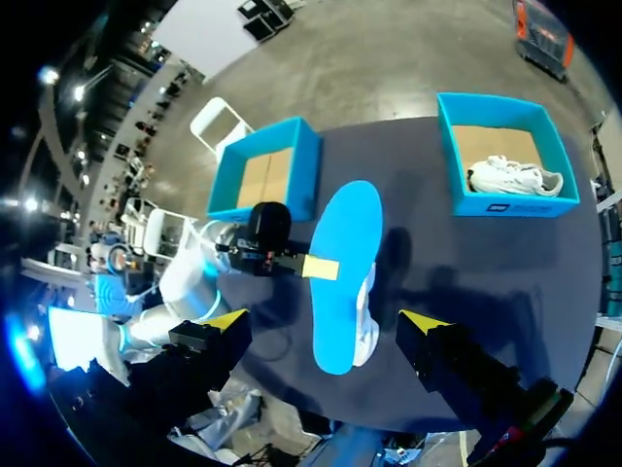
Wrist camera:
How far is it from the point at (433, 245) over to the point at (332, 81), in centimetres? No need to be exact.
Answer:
217 centimetres.
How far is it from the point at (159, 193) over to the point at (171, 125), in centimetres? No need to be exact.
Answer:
277 centimetres.
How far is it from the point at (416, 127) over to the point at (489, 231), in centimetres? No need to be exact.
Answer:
37 centimetres.
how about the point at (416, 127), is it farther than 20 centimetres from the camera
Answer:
Yes.
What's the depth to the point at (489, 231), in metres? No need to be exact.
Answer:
0.40 metres.
